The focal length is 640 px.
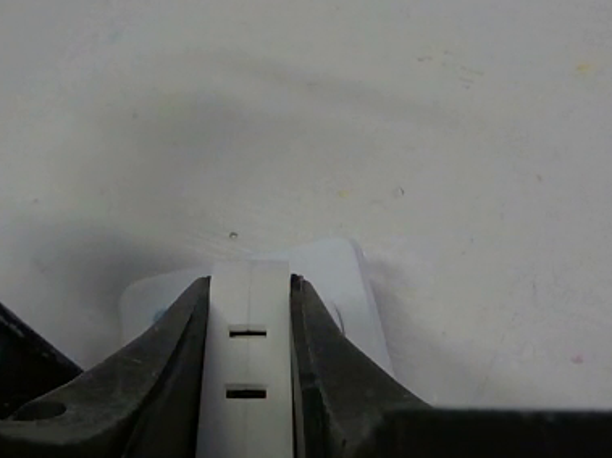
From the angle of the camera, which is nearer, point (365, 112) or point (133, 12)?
point (365, 112)

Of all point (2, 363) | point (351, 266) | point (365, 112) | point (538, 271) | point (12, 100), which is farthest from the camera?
point (12, 100)

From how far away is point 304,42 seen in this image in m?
0.28

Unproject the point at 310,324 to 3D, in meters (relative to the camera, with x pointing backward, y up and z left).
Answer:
(-0.114, -0.017, -0.001)

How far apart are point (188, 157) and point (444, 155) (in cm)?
10.0

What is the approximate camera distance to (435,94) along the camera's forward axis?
9.94 inches

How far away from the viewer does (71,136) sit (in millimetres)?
269

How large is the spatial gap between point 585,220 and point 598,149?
30 millimetres

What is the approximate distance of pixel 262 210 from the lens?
238mm

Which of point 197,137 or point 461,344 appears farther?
point 197,137

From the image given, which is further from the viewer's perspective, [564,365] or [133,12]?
[133,12]

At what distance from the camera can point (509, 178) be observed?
0.756 feet

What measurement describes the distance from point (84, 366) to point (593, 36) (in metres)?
0.23

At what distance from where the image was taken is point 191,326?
0.12 meters

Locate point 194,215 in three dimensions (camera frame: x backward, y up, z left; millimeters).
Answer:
(-241, 5, 43)

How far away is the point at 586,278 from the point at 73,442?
189 millimetres

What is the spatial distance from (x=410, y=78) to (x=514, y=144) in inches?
1.97

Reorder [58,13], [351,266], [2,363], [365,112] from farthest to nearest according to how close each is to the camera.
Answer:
[58,13]
[365,112]
[351,266]
[2,363]

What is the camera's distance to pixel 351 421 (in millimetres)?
71

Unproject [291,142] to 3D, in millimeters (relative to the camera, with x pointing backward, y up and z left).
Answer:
(-251, 34, 6)

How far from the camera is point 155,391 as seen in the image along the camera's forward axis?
86mm

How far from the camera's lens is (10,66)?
296mm
